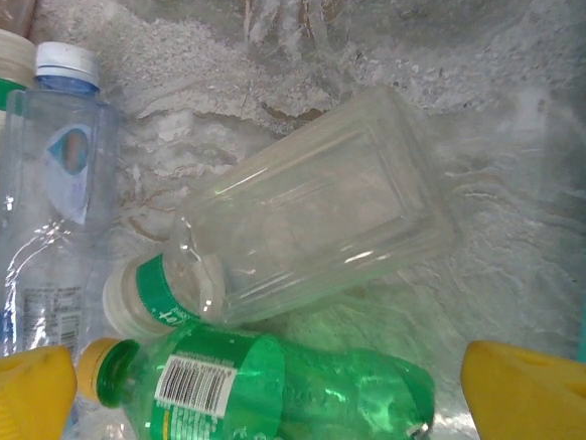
> Which way should you move, and how far in each direction, so you point directly at the greenish bottle? Report lengths in inches. Roughly is fine. Digits only. Count right and up as positive.
[-1, -2]
> What's the depth to the greenish bottle? Report lengths in inches. Roughly is fine. Digits only.
6
